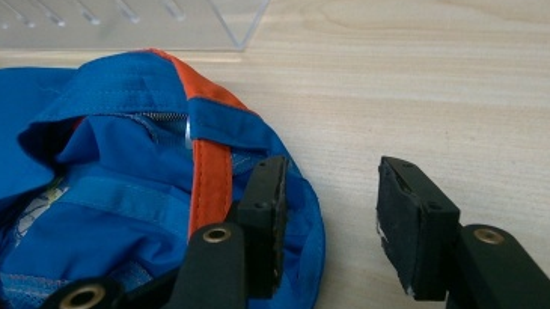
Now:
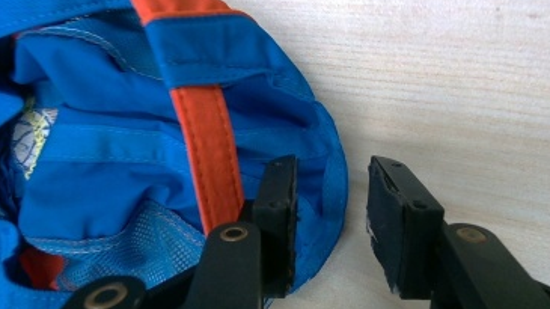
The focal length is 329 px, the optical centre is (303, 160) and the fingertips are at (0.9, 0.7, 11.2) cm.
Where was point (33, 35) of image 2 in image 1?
[98, 115]
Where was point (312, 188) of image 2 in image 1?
[291, 261]
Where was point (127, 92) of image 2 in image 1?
[152, 160]
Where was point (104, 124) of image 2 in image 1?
[125, 179]
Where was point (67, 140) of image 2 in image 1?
[88, 188]
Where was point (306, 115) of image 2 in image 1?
[294, 198]
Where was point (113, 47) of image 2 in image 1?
[154, 130]
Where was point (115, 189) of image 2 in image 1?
[110, 238]
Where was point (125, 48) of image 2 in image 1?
[161, 138]
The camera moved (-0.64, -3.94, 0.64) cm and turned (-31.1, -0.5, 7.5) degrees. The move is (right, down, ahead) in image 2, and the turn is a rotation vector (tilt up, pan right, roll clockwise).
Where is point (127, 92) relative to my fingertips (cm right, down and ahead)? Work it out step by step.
Same point in image 1: (152, 160)
Lens distortion: small
Without the rotation = (152, 160) rotated by (31.1, 0.5, -7.5) degrees = (122, -13)
Parallax in y = -13 − 92 = -105 px
Pixels from centre = -13 − 160 = -173 px
Depth = (focal length × move down − pixels from centre × move ahead) ÷ parallax = (329 × (-3.94) − (-173) × 0.64) ÷ (-105) = (-1296.26 − (-110.72)) ÷ (-105) = -1185.54 ÷ (-105) = 11.3 cm
Right of the camera = (x − centre x) × depth ÷ focal length = (127 − 303) × 11.3 ÷ 329 = -6.0 cm
Down from the camera = (y − centre y) × depth ÷ focal length = (92 − 160) × 11.3 ÷ 329 = -2.3 cm
Offset = (right, down, depth) − fingertips = (-6.0, -2.3, 11.3) − (0.9, 0.7, 11.2) = (-6.9, -3.0, 0.1) cm
Would closing now pinch that exact spot? no
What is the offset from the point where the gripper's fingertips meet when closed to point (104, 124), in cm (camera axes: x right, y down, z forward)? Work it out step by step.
Same point in image 1: (125, 179)
Lens distortion: small
Without the rotation = (125, 179) rotated by (31.1, 0.5, -7.5) degrees = (102, 15)
Parallax in y = 15 − 124 = -109 px
Pixels from centre = 15 − 160 = -145 px
Depth = (focal length × move down − pixels from centre × move ahead) ÷ parallax = (329 × (-3.94) − (-145) × 0.64) ÷ (-109) = (-1296.26 − (-92.8)) ÷ (-109) = -1203.46 ÷ (-109) = 11.0 cm
Right of the camera = (x − centre x) × depth ÷ focal length = (104 − 303) × 11.0 ÷ 329 = -6.7 cm
Down from the camera = (y − centre y) × depth ÷ focal length = (124 − 160) × 11.0 ÷ 329 = -1.2 cm
Offset = (right, down, depth) − fingertips = (-6.7, -1.2, 11.0) − (0.9, 0.7, 11.2) = (-7.6, -1.9, -0.2) cm
Would closing now pinch that exact spot? no
